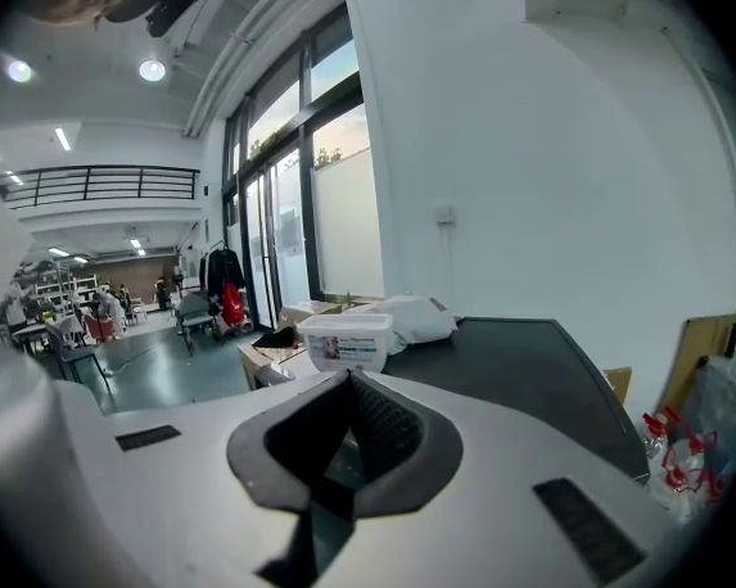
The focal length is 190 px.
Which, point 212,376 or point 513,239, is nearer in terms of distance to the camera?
point 513,239

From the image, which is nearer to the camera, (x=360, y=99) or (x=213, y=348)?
(x=360, y=99)

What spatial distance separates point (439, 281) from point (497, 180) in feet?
1.852

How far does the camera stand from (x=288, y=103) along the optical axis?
1.665 meters

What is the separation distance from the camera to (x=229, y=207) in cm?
291.7

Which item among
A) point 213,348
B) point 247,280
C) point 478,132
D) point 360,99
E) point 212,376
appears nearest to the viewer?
point 478,132

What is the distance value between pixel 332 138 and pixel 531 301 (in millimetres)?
1992

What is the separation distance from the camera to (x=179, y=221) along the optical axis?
2.945m

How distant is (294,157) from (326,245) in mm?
1137

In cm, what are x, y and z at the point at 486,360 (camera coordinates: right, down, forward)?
(22.0, 12.6, 33.0)

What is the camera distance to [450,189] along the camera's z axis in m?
0.836

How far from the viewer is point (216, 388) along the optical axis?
1433 millimetres

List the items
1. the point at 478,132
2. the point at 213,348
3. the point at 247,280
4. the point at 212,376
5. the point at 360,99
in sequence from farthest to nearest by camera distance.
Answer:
1. the point at 247,280
2. the point at 213,348
3. the point at 212,376
4. the point at 360,99
5. the point at 478,132

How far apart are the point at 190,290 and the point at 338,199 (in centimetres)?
298.7

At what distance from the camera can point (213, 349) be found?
216.7 centimetres

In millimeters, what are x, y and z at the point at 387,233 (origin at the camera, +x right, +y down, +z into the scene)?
(110, -337, 1038)

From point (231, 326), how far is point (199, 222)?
2.853 m

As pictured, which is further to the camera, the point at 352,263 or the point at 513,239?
the point at 352,263

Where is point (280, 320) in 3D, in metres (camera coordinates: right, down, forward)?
(-0.725, 0.231, 1.525)

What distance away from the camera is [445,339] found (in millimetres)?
442

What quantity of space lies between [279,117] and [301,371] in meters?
3.030

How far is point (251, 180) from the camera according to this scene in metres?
2.275

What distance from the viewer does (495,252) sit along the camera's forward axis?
0.809 metres
